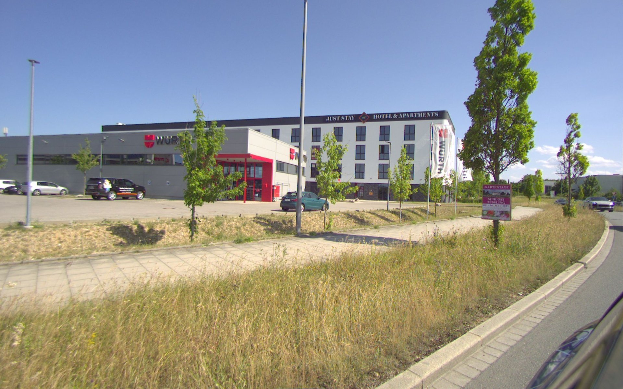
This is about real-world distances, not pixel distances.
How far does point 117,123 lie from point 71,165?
44.5 meters

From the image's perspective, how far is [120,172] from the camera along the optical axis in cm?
3466

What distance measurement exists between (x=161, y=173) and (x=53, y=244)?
74.6 ft

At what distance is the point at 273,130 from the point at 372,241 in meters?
55.2

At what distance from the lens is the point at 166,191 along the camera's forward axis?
32.7m

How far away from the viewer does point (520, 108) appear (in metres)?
7.68

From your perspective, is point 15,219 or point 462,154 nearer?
point 462,154

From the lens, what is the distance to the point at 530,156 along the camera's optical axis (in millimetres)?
7787

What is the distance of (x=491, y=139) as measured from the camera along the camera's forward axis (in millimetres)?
8154

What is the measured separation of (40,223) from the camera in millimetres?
12217

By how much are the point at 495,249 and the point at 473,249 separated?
646 mm

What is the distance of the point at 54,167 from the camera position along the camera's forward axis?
125 ft

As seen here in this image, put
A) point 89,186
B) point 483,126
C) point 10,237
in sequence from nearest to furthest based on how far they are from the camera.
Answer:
point 483,126, point 10,237, point 89,186

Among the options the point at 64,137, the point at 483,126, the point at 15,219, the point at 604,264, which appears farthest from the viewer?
the point at 64,137

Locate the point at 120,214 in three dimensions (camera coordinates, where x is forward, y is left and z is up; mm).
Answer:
(16668, 9643, -1175)

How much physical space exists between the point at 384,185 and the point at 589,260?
4852cm

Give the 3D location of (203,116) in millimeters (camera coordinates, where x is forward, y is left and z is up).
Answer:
(11949, 3858, 2669)

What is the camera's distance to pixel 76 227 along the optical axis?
1248 centimetres

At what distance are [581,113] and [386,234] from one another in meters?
14.5

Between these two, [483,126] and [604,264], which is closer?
[604,264]

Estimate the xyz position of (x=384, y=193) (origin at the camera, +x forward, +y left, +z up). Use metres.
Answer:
(54.90, -13.12, -0.39)

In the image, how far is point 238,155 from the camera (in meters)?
29.3

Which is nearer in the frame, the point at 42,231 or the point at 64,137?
the point at 42,231
